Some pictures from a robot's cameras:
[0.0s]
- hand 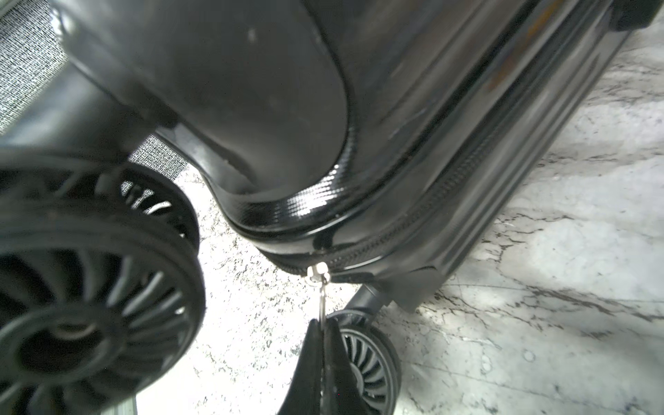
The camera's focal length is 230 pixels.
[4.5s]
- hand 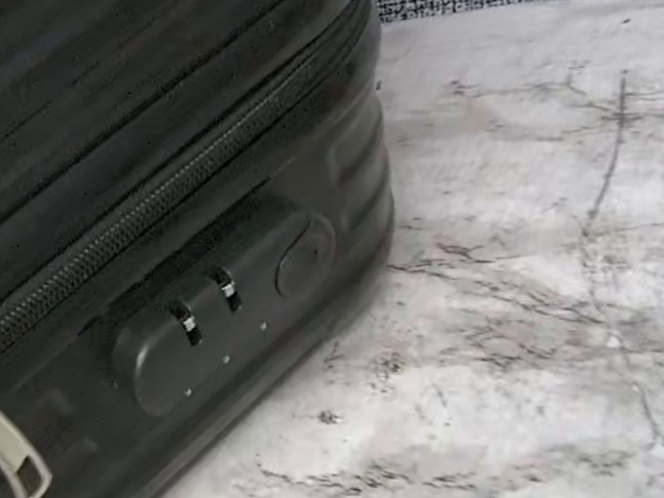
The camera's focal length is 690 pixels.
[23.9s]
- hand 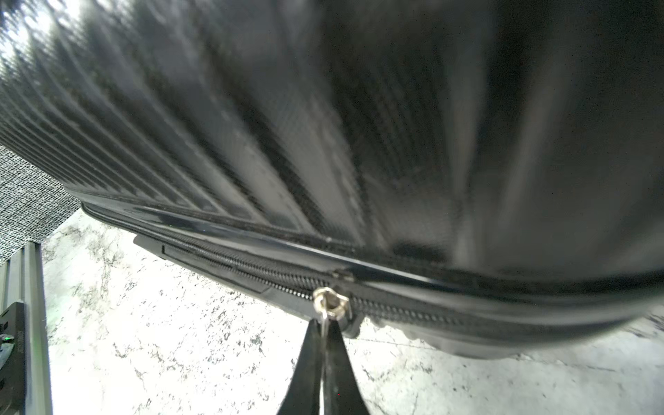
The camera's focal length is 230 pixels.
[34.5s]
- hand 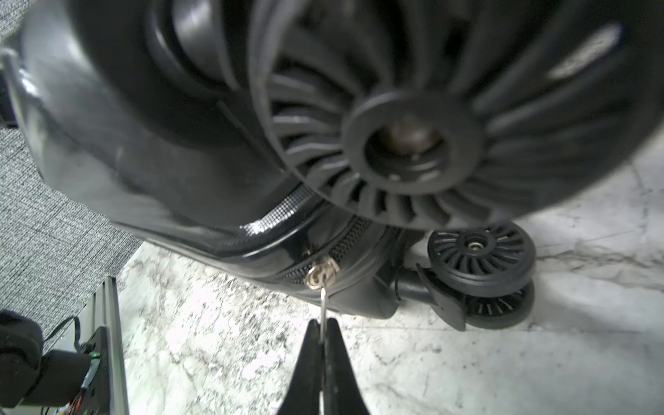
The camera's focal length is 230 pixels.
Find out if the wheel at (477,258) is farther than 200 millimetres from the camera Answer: No.
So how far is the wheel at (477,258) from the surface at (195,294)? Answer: 371 millimetres.
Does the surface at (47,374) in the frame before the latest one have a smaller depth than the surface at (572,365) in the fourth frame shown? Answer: No.
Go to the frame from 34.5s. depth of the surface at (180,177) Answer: 63 millimetres.
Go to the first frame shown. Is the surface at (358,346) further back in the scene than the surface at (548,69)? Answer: Yes.
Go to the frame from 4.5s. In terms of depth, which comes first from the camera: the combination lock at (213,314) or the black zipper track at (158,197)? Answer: The black zipper track.
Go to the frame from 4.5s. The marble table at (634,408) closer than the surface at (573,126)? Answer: Yes.
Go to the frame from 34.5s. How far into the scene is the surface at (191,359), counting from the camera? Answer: 281 millimetres.
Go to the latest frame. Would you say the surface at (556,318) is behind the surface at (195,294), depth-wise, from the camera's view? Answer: No.
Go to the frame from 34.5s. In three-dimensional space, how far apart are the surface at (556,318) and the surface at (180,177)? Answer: 199 millimetres.
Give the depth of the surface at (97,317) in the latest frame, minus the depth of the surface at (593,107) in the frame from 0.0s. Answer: 315 millimetres.
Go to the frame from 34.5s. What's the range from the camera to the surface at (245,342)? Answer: 249 millimetres.
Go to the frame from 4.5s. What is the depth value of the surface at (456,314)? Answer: 293 millimetres.
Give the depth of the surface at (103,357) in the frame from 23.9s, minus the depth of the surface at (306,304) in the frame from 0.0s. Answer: 36 millimetres.
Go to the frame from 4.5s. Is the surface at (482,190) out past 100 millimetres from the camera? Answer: Yes.
